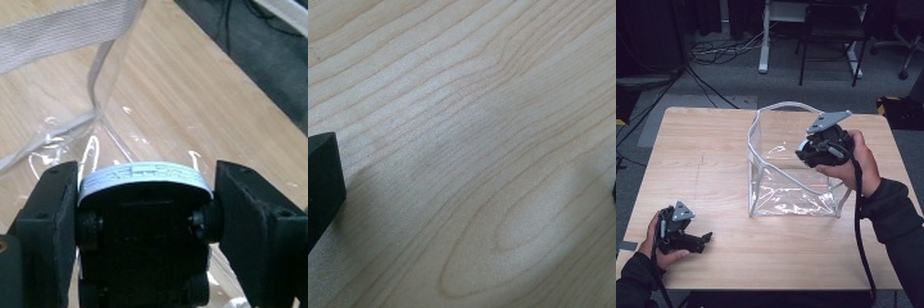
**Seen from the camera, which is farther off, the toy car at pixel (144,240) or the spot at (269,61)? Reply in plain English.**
I'd go with the spot at (269,61).

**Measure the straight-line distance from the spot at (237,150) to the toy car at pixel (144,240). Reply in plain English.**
About 32 cm apart.

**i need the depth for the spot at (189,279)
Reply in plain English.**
It's about 10 cm away.

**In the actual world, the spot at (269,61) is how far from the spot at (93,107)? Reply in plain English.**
My estimate is 141 cm.

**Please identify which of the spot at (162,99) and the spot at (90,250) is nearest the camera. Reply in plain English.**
the spot at (90,250)

